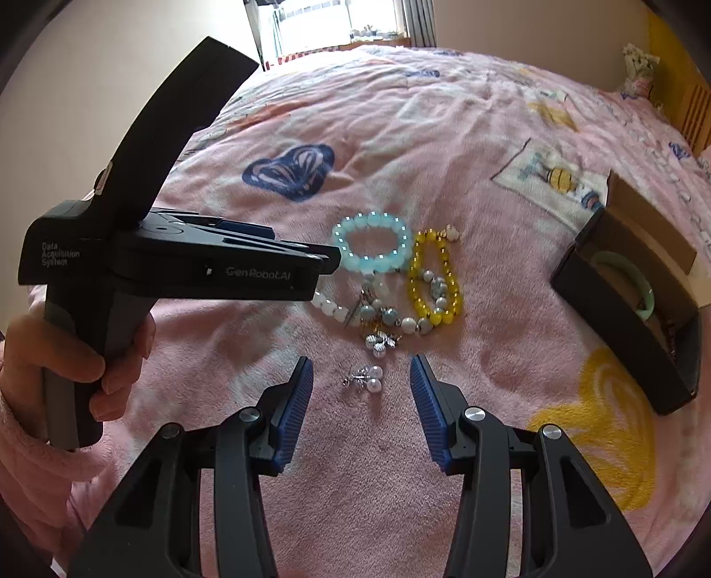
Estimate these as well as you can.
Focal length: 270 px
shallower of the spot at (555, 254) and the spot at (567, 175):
the spot at (555, 254)
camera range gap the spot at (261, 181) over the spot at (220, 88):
8.3 inches
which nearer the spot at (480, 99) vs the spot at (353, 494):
the spot at (353, 494)
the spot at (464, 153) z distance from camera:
9.9 inches
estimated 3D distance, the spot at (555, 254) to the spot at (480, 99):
15.9 inches
